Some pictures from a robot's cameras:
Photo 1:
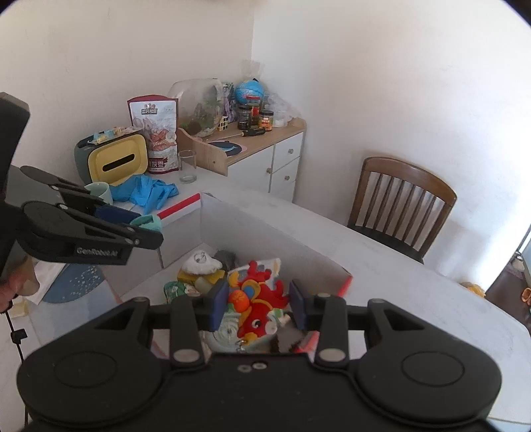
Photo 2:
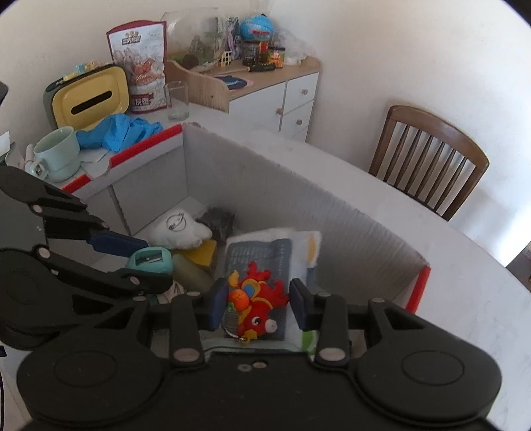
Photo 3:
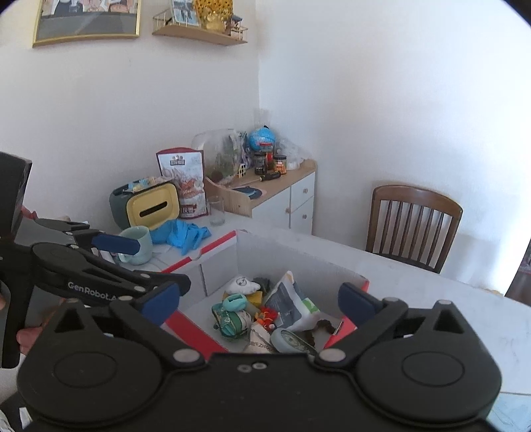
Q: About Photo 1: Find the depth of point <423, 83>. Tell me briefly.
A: Point <423, 83> sits about 0.721 m away.
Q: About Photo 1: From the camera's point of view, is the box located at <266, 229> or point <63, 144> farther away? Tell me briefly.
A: Point <63, 144> is the more distant one.
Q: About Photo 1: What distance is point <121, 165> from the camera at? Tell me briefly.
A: About 0.570 m from the camera.
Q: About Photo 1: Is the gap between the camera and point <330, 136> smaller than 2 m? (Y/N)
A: Y
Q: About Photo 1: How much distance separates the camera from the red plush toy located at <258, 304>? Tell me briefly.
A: It's about 0.137 m away.
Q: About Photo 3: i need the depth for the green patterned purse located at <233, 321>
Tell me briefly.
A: Looks like 0.365 m.
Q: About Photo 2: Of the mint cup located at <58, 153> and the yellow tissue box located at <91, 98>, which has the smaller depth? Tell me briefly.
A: Should be the mint cup.
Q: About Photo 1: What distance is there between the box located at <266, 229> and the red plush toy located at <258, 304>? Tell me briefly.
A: approx 0.223 m
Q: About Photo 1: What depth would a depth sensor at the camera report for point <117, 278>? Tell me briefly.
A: It's about 0.330 m away.
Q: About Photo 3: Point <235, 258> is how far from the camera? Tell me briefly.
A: That's 0.521 m.
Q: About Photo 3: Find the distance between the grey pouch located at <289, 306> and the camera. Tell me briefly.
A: Depth: 0.371 m.
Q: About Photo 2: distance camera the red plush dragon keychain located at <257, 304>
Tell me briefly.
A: 0.137 m from the camera.
